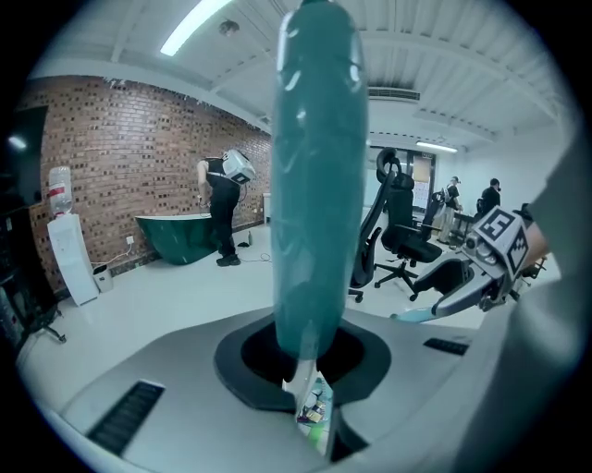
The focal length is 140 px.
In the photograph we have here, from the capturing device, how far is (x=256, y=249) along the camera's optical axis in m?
2.098

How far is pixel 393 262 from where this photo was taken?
5.697ft

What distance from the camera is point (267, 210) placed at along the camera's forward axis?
3631 mm

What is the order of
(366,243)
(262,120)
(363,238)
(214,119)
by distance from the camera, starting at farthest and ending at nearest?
1. (262,120)
2. (214,119)
3. (366,243)
4. (363,238)

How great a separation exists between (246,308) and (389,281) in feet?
4.908

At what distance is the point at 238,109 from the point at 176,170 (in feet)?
5.918

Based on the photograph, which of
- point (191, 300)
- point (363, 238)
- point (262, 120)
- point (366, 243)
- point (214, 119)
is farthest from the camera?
point (262, 120)

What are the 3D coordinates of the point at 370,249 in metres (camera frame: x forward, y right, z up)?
(0.791, 0.437, -0.097)

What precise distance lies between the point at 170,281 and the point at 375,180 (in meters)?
5.403

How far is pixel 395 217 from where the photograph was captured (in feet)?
4.147

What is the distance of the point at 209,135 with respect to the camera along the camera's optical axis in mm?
1836

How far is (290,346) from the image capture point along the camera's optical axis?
0.069 m

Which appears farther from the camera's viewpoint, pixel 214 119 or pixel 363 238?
pixel 214 119

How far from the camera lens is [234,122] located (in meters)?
2.190

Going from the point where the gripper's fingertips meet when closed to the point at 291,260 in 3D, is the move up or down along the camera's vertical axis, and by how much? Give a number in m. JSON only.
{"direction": "up", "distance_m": 0.042}

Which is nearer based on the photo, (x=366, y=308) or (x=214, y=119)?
(x=366, y=308)

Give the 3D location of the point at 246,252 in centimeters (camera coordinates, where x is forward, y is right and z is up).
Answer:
(198.3, -76.4, -27.7)

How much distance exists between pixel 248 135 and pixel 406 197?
3191 mm

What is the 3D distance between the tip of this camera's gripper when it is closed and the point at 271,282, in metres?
1.345

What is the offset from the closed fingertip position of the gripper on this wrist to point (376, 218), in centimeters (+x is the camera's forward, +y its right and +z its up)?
(49.6, 35.6, 12.6)

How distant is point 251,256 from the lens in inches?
73.53

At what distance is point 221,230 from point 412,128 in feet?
16.254

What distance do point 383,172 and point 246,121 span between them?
3235 millimetres

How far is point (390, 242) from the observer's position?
4.033 feet

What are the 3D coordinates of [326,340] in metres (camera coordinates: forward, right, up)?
(0.066, 0.016, -0.060)

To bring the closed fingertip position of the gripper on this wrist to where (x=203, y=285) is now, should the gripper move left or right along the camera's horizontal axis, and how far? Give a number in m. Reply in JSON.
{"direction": "left", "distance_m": 0.950}

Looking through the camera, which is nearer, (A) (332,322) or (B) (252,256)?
(A) (332,322)
